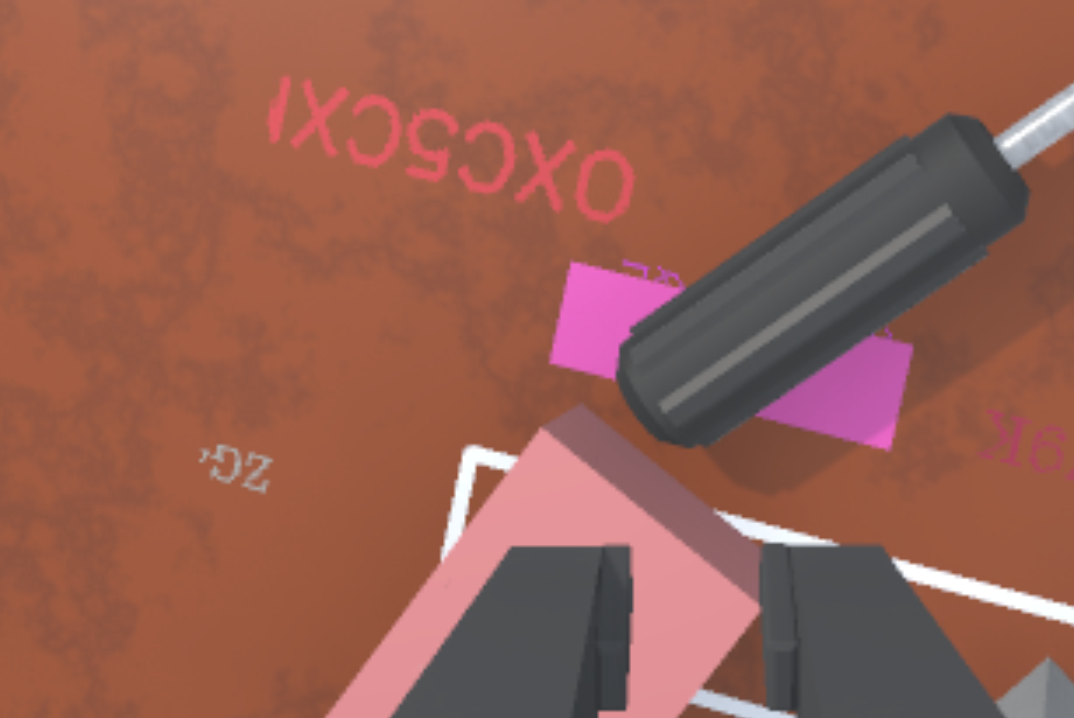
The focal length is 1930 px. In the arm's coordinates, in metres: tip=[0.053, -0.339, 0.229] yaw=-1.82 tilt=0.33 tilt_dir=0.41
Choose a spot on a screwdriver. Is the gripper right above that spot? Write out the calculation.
Screwdriver: pixel (935, 201)
Spot straight below the gripper: (909, 319)
Offset right in the picture ~ 0.005 m
Offset up in the picture ~ 0.019 m
Picture right, in the arm's axes = (cos(yaw), sin(yaw)) = (cos(-1.82), sin(-1.82)) = (-0.247, -0.969)
Picture up, in the arm's axes = (-sin(yaw), cos(yaw)) = (0.969, -0.247)
Move = offset right * picture right + offset up * picture up = 0.005 * (-0.247, -0.969) + 0.019 * (0.969, -0.247) = (0.017, -0.010) m
Goal = tip + move = (0.053, -0.339) + (0.017, -0.010) = (0.070, -0.349) m
Distance to move = sqrt(0.017**2 + (-0.010)**2) = 0.01972 m
Lined up (within 0.02 m)? 0.01972 < 0.02, so yes
